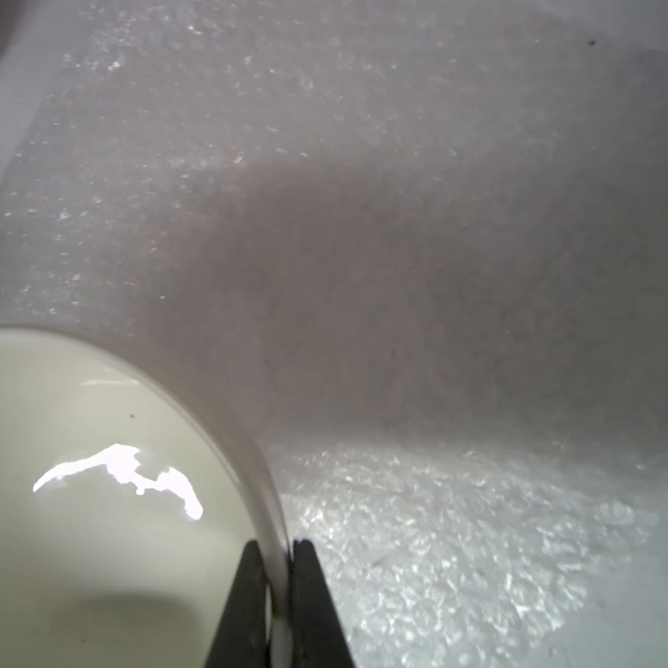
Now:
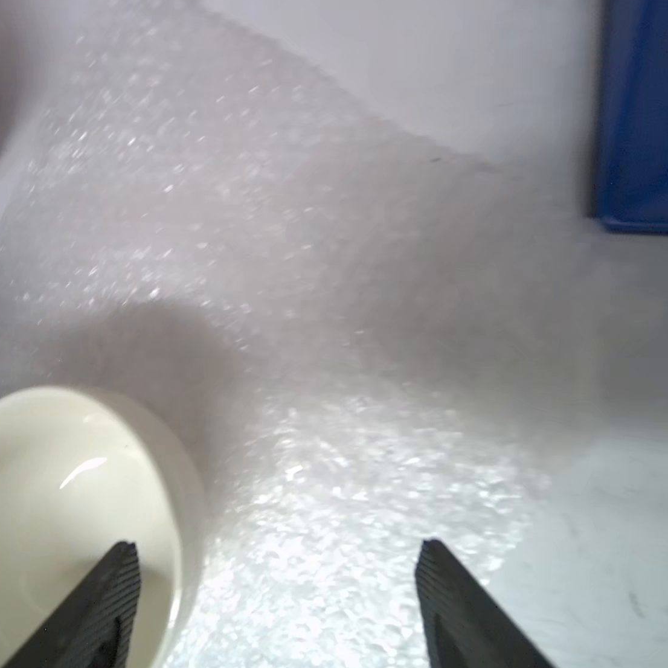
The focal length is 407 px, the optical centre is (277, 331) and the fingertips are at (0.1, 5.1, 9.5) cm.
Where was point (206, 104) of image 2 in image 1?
out of view
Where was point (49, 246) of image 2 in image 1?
[91, 154]
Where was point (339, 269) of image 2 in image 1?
[455, 182]
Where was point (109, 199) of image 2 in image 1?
[164, 97]
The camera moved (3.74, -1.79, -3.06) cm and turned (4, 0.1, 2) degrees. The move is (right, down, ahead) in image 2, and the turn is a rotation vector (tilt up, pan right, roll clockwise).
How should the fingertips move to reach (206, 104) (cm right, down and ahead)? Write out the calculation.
Match in image 1: out of view, so can't triangulate
Depth: about 21.7 cm
Right of the camera: about -3.8 cm
Down from the camera: about -11.3 cm
Offset = (right, down, depth) - fingertips = (-3.8, -11.3, 21.7) - (0.1, 5.1, 9.5) = (-3.9, -16.4, 12.2) cm
Between the fingers? no
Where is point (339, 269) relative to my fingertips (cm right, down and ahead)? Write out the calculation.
Match in image 1: (455, 182)
Lens distortion: small
With the camera's turn undone = (455, 182) rotated by (-4, -0.1, -2) degrees = (445, 208)
Shift in x = 445 - 339 = 106 px
Pixels from centre = 445 - 277 = 168 px
Depth = (focal length * move right - pixels from centre * move ahead) / shift = (407 * 3.74 - 168 * (-3.06)) / 106 = (1522.18 - (-514.08)) / 106 = 2036.26 / 106 = 19.2 cm
Right of the camera: about 2.9 cm
Down from the camera: about -2.7 cm
Offset = (right, down, depth) - fingertips = (2.9, -2.7, 19.2) - (0.1, 5.1, 9.5) = (2.8, -7.8, 9.7) cm
Between the fingers? no
